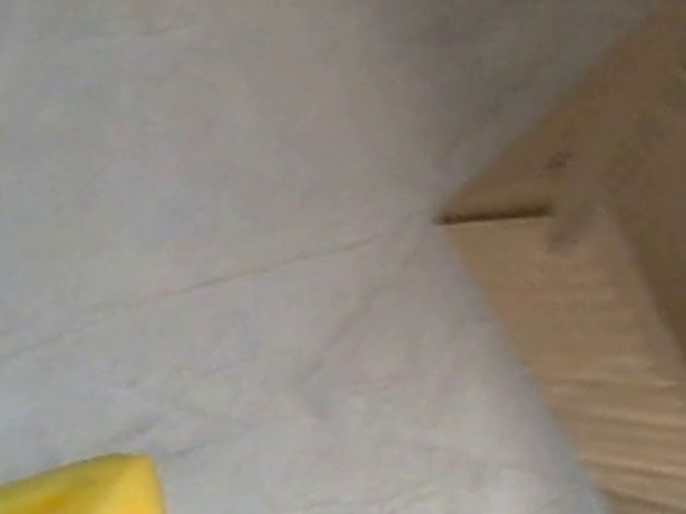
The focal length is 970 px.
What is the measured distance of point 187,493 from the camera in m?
0.321

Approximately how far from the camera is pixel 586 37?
37.3 cm

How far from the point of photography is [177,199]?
0.998 ft

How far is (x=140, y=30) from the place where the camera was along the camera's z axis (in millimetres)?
291

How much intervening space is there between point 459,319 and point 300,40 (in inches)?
4.73

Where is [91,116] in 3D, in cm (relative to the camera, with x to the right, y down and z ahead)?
(-7.3, -4.2, 28.8)

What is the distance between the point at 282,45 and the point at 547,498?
0.212m

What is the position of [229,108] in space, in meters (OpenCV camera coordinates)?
(-0.035, -0.047, 0.307)

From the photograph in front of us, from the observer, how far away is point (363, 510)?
1.161ft

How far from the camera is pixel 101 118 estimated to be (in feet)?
0.951

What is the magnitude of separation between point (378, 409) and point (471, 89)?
12.1 centimetres

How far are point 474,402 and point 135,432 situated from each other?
0.128m

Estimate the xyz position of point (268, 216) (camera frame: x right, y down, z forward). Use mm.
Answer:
(-24, -14, 320)

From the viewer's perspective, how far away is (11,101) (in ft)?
0.911

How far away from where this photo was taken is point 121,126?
0.961ft

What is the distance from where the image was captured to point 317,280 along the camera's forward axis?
13.05 inches
